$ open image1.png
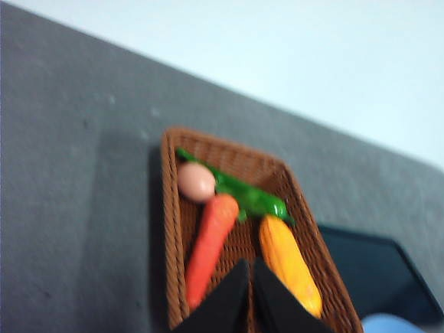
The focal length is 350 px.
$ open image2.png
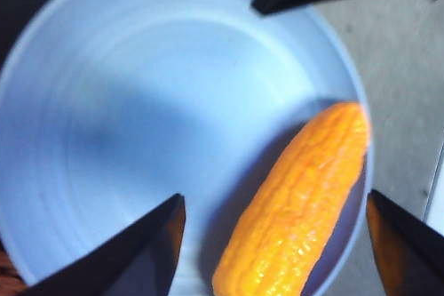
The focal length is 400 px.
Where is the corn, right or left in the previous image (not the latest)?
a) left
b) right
b
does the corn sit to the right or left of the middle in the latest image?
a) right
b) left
a
